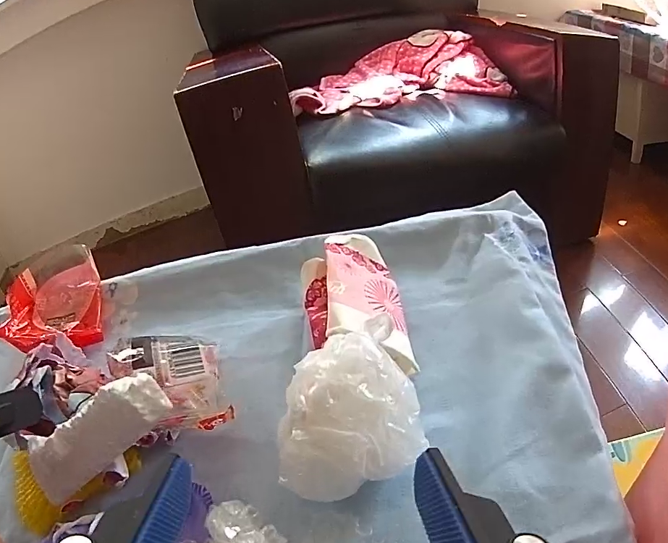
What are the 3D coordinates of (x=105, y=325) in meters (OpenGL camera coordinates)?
(-0.168, -0.035, -0.297)

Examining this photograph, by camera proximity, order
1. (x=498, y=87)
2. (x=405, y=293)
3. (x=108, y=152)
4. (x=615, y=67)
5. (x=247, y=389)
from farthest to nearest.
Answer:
(x=108, y=152) → (x=498, y=87) → (x=615, y=67) → (x=405, y=293) → (x=247, y=389)

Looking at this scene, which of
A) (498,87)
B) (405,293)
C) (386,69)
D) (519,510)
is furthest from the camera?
(386,69)

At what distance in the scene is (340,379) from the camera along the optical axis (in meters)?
0.160

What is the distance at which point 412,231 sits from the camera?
30.0 cm

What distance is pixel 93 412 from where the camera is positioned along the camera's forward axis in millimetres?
158

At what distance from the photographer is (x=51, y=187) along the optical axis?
1331mm

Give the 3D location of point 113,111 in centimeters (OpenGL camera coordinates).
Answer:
(-69.5, 54.6, -126.3)

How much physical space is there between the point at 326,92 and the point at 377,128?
227 millimetres

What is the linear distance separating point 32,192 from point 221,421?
5.089ft

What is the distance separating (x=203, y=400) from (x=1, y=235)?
1.673 metres

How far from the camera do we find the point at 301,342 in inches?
10.12

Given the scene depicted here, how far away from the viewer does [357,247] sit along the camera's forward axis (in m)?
0.262

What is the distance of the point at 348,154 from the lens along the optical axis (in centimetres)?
79.5

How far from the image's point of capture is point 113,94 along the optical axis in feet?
4.031

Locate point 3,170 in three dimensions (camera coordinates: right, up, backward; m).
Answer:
(-1.129, 0.408, -1.220)

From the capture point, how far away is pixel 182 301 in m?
0.299

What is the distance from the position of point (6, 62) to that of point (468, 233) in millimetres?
1485

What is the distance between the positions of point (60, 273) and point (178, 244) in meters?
1.096

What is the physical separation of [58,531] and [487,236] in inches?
12.06

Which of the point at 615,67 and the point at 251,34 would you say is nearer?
the point at 615,67

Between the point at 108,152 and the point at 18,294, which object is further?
the point at 108,152
